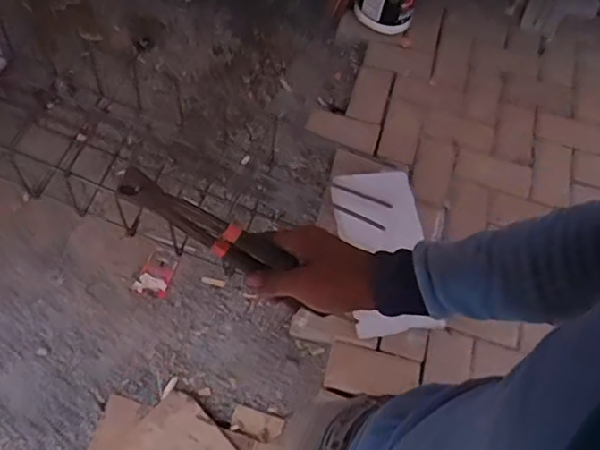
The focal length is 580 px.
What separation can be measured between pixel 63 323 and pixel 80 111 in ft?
2.02

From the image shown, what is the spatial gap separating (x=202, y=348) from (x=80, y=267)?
375mm

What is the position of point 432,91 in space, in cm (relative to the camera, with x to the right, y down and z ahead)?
(39.6, -40.4, 175.9)

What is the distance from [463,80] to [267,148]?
64.2 cm

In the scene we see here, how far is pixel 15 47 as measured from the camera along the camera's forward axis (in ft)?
5.12

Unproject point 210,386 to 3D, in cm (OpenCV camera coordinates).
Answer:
(-21.2, 37.4, 138.5)

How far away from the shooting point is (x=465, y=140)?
5.532ft

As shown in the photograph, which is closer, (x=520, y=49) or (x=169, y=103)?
(x=169, y=103)

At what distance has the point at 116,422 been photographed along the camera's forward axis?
4.361ft

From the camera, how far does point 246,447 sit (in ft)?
4.40

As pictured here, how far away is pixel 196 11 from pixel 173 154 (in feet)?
1.83

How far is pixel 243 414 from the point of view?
1.37m

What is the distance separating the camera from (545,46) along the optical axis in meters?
2.10

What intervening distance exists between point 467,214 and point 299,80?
62.8 cm

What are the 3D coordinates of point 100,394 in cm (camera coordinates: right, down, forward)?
(-46.1, 38.7, 134.8)

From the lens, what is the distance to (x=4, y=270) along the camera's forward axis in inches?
56.80

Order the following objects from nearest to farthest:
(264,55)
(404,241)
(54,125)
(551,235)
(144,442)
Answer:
(551,235), (144,442), (404,241), (54,125), (264,55)

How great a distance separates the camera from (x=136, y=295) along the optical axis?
4.752 ft

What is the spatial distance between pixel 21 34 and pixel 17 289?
70.0 cm

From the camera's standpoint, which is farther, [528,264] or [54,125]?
[54,125]

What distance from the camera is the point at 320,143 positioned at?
5.272ft

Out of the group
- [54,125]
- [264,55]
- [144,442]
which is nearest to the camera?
[144,442]

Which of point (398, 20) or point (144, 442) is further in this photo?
point (398, 20)
